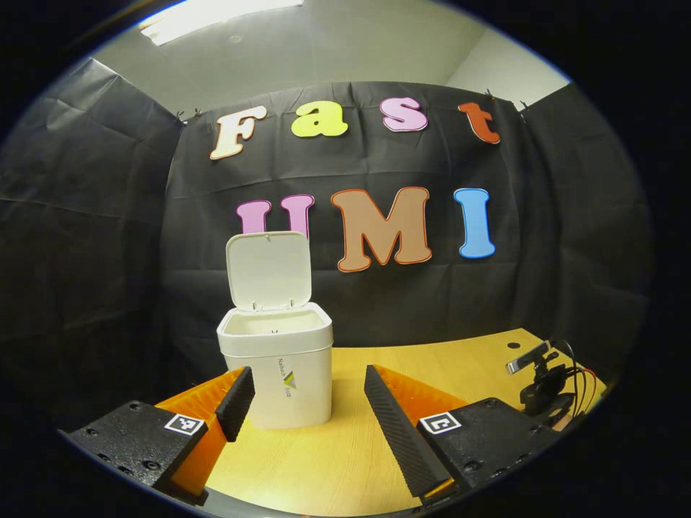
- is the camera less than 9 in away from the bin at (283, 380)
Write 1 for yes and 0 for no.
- 0
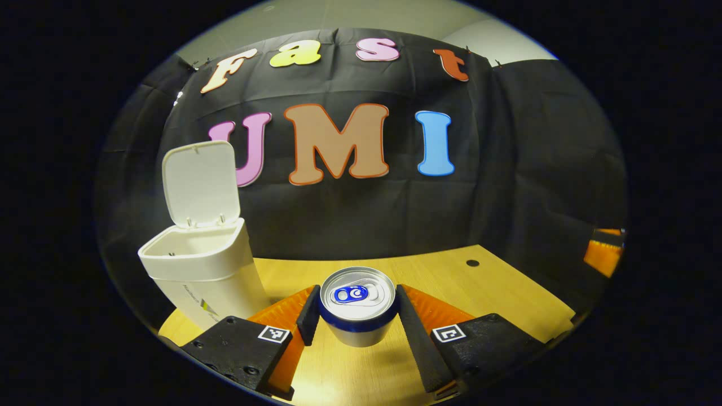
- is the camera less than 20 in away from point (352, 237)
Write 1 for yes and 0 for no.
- 0
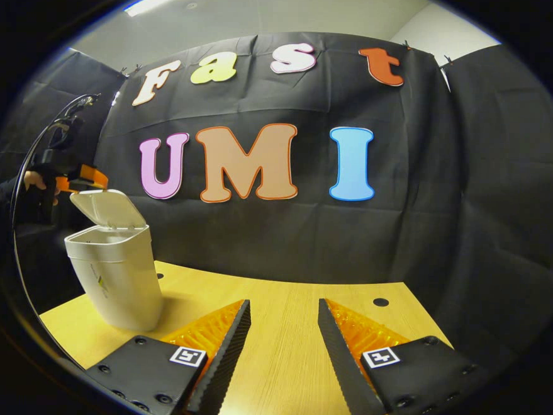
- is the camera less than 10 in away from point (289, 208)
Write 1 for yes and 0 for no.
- 0
